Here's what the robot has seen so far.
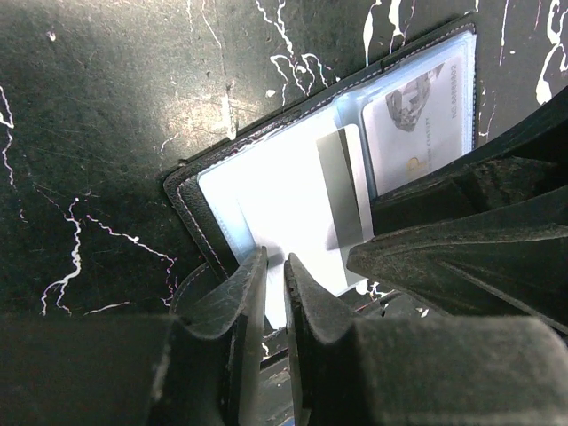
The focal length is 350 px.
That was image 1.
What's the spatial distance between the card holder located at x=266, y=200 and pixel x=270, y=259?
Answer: 0.03 meters
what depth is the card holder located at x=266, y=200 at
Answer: 0.14 meters
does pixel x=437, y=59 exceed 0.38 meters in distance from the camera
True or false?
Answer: false
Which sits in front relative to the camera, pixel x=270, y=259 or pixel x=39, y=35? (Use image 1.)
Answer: pixel x=39, y=35
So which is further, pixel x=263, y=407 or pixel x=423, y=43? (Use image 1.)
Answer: pixel x=263, y=407
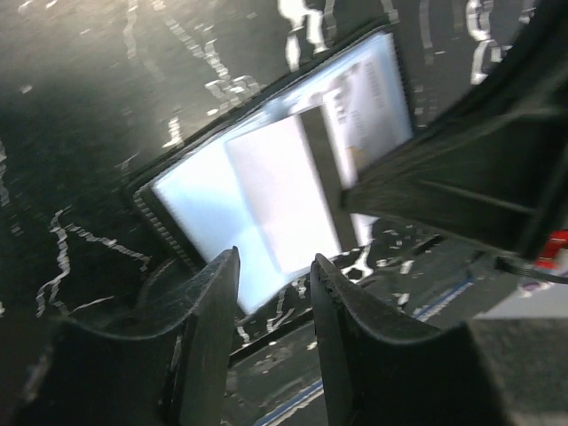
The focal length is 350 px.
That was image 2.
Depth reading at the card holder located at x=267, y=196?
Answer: 0.17 meters
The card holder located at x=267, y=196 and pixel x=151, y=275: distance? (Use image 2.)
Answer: 0.07 meters
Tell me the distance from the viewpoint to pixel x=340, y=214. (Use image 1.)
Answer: 0.15 meters
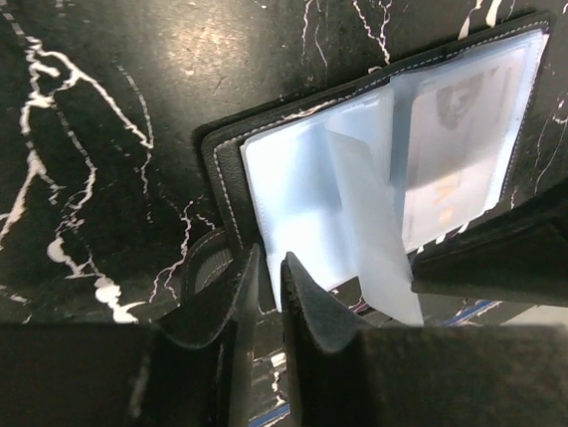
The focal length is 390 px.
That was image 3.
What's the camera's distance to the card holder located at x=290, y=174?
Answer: 0.14 meters
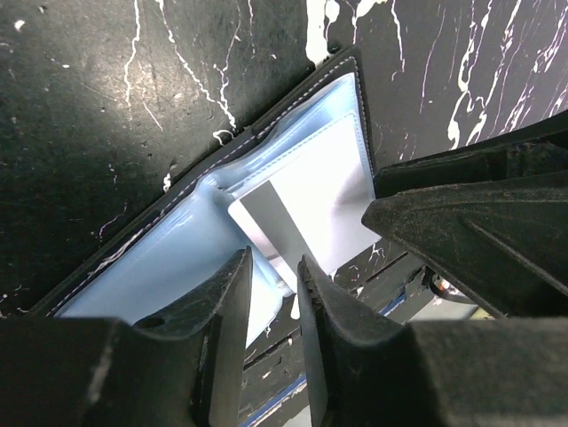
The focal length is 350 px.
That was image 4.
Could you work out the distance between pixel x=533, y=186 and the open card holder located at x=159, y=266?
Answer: 0.13 meters
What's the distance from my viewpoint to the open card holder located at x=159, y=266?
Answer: 0.13 meters
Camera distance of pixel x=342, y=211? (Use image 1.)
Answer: 0.15 meters
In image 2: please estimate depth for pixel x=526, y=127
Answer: 0.13 meters
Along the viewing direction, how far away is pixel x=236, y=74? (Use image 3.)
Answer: 0.12 meters
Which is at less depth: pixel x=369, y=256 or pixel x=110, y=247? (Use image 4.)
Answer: pixel x=110, y=247
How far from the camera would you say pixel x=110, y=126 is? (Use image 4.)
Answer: 0.10 meters
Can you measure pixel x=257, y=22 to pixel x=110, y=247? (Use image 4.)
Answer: 0.09 meters
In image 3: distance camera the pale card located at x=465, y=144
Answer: 0.17 meters
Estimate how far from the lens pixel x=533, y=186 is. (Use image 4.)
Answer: 0.11 meters
